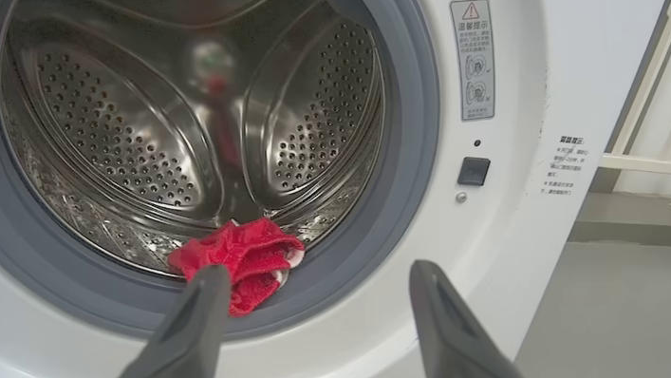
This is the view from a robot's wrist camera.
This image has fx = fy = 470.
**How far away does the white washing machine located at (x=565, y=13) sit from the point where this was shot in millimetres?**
It's roughly 299 mm from the lens.

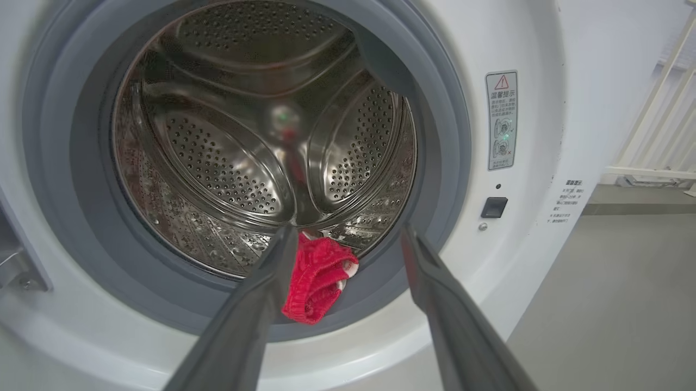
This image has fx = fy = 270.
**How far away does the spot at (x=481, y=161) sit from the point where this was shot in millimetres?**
It's roughly 225 mm from the lens.

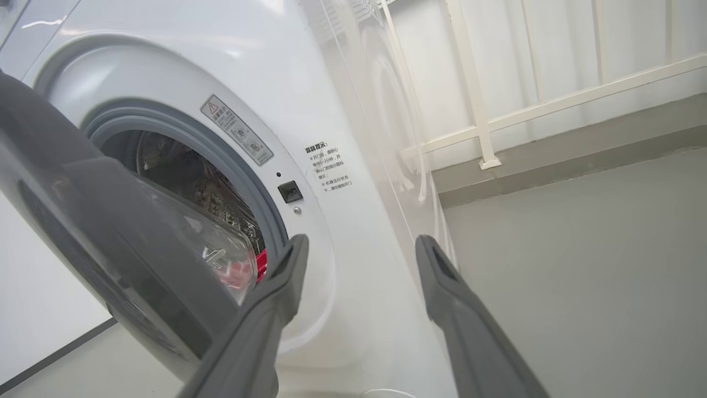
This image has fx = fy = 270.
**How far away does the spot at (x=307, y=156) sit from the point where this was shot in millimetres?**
It's roughly 244 mm from the lens.

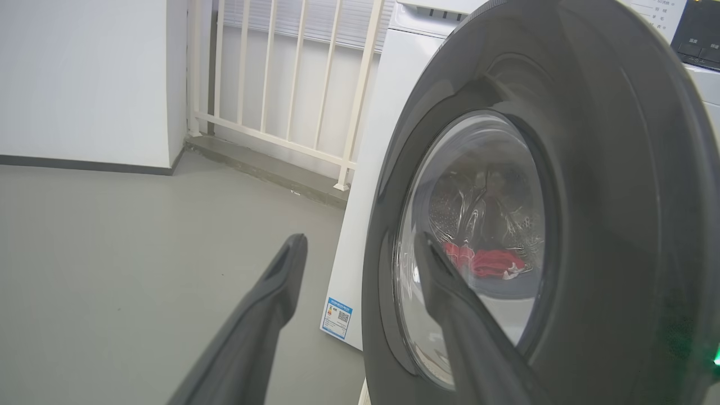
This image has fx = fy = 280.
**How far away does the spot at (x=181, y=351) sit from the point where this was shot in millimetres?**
It's roughly 585 mm from the lens.

